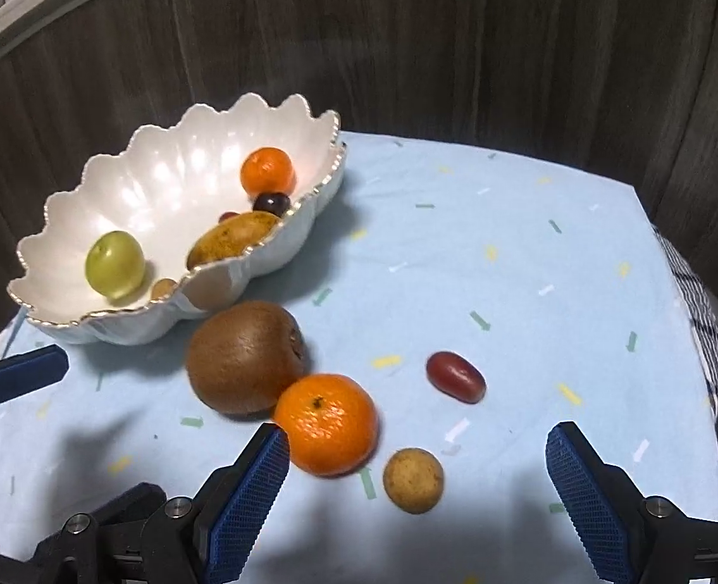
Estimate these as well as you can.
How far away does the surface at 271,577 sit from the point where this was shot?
Approx. 13.5 cm
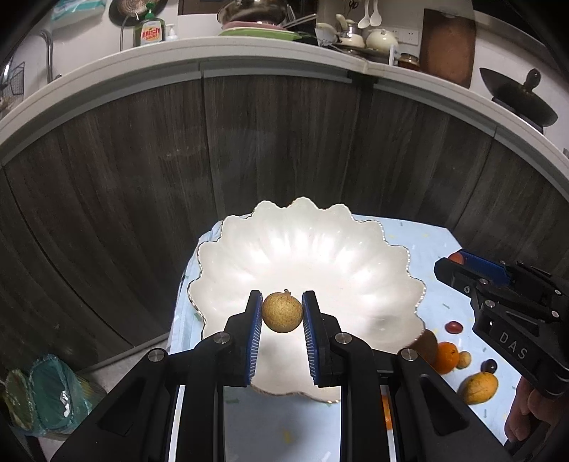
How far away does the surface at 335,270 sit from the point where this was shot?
Approx. 33.1 cm
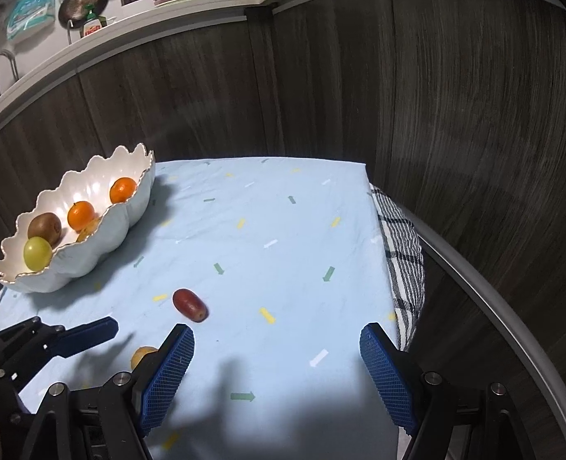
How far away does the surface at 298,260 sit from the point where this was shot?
Approx. 21.3 cm
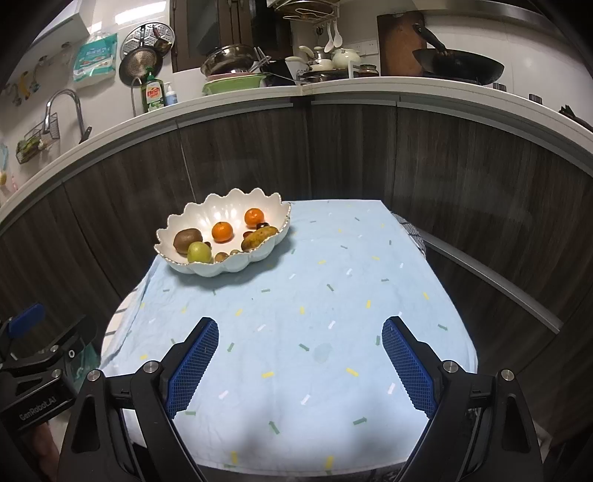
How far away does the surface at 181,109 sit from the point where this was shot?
Approx. 47.6 cm
